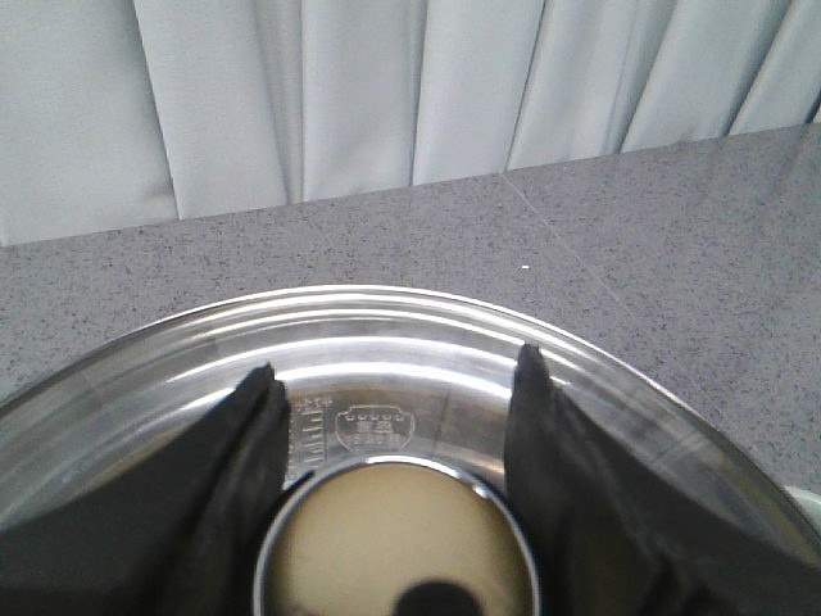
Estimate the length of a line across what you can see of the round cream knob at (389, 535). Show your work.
True span ≈ 3.9 cm
Edge pixels: (266, 535), (524, 535)
Span in pixels = 524 - 266 = 258 px
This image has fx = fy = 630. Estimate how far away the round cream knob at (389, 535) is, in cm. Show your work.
Distance from the camera = focal length × true span / span in pixels = 630 × 3.9 / 258 = 9.5 cm
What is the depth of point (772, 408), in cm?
37.8
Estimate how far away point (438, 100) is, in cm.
49.1
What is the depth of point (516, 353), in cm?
20.6
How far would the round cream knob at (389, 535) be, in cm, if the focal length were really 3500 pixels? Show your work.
Distance from the camera = focal length × true span / span in pixels = 3500 × 3.9 / 258 = 52.9 cm
